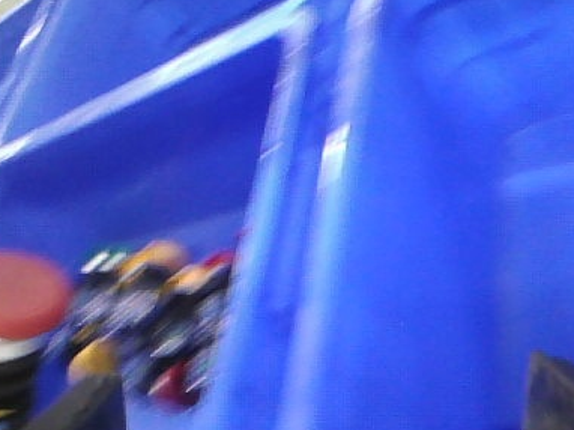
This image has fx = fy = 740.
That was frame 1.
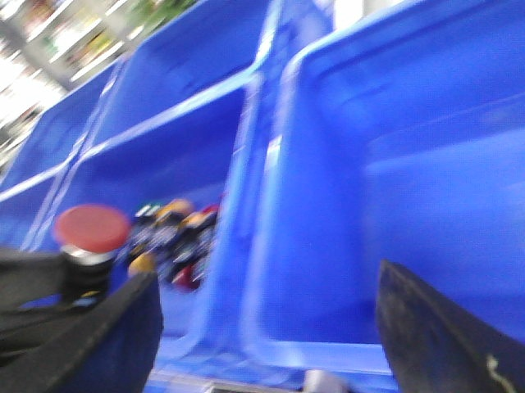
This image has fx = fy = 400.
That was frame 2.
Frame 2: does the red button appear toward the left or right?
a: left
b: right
a
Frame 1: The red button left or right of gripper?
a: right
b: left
b
